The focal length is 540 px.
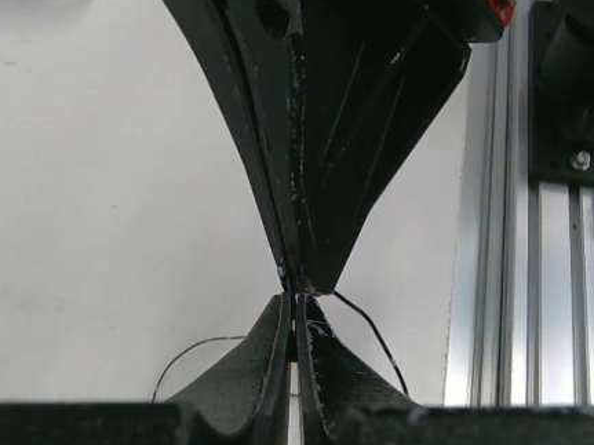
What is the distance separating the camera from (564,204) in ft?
1.33

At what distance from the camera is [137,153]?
444mm

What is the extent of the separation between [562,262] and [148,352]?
296 millimetres

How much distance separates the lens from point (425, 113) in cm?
15.3

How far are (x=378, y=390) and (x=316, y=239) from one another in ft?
0.23

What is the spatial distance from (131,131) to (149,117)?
20mm

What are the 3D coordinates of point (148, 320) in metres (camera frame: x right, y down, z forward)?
(-0.102, 0.067, 0.369)

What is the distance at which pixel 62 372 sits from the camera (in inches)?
13.89

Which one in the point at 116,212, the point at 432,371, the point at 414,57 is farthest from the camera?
the point at 116,212

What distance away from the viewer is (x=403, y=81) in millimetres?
145

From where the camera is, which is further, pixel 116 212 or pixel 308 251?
pixel 116 212

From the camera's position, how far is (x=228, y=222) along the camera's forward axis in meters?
0.41

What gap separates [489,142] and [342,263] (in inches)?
12.74

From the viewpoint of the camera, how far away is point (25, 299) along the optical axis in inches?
15.00

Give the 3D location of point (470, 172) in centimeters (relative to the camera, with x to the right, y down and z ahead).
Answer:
(13.6, -3.9, 42.5)

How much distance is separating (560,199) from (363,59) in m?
0.33

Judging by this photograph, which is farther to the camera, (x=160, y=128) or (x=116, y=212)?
(x=160, y=128)

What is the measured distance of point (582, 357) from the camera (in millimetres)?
346

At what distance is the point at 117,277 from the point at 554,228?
1.053ft

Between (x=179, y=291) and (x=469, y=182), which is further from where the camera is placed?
(x=469, y=182)

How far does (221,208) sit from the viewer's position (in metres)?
0.41

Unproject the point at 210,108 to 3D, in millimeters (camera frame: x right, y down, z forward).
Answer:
(-74, -97, 466)

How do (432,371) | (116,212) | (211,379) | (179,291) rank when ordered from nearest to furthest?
(211,379)
(432,371)
(179,291)
(116,212)
